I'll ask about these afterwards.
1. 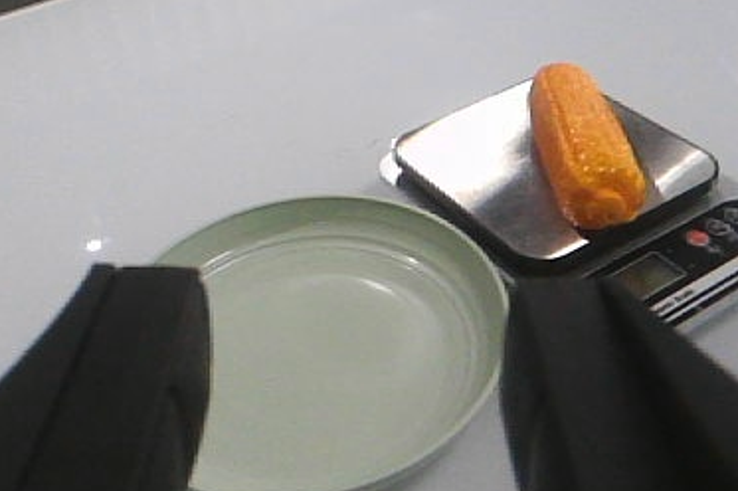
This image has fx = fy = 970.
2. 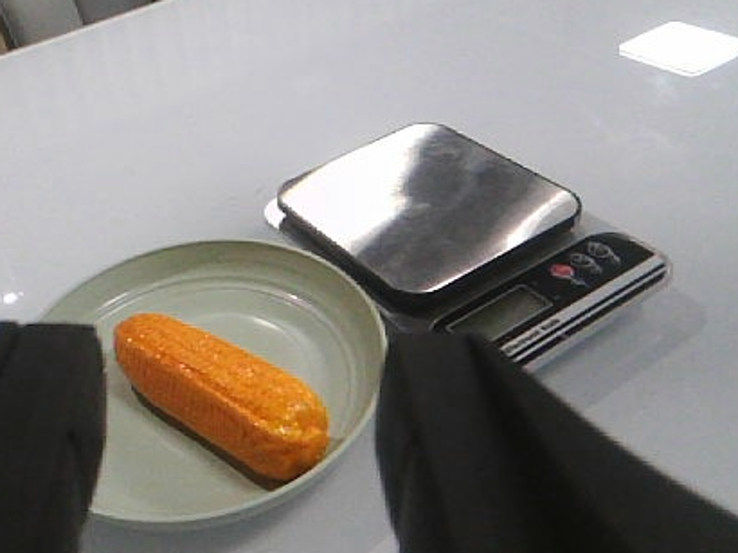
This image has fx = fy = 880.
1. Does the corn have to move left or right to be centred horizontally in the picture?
right
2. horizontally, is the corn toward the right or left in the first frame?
right
